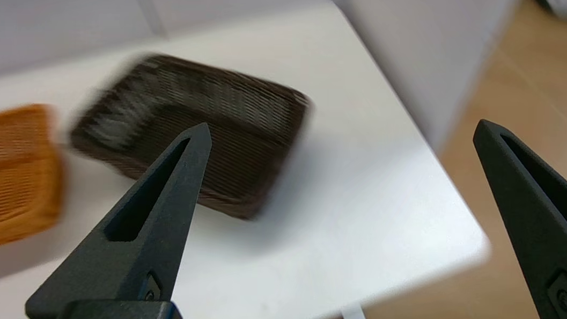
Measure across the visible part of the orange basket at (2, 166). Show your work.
Physical size ≈ 19.6 cm
Opposite edges: (15, 108), (15, 241)
Size in the image = 241 - 108 = 133 px
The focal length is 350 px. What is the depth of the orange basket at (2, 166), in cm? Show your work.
Distance from the camera = focal length * physical size / size in the image = 350 * 19.6 / 133 = 51.6 cm
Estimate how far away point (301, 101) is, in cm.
48.7
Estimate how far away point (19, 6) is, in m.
0.593
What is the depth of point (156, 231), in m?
0.081
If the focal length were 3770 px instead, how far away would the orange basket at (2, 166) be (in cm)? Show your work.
Distance from the camera = focal length * physical size / size in the image = 3770 * 19.6 / 133 = 555.6 cm
